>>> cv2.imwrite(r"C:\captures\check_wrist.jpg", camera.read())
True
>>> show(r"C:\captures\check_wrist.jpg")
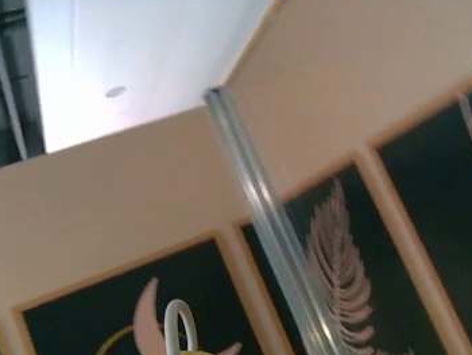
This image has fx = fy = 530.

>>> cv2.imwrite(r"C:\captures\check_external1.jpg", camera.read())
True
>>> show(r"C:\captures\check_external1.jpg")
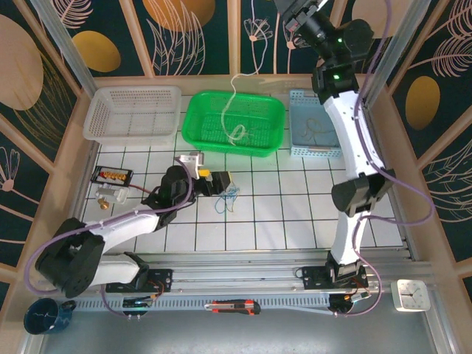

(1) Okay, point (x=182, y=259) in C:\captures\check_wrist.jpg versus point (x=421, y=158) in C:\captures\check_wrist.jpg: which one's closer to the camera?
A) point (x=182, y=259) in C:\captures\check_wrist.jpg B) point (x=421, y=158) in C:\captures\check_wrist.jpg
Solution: B
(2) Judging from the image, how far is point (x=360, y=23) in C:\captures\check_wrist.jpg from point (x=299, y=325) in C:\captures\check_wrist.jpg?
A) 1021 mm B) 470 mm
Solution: B
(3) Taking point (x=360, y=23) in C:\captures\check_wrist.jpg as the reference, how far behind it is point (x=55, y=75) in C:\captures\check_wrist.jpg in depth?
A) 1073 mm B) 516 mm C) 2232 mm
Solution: C
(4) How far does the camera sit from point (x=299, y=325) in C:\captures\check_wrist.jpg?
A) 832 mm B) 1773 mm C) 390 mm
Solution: A
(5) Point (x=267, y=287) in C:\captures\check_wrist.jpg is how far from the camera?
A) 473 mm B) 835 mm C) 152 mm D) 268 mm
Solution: B
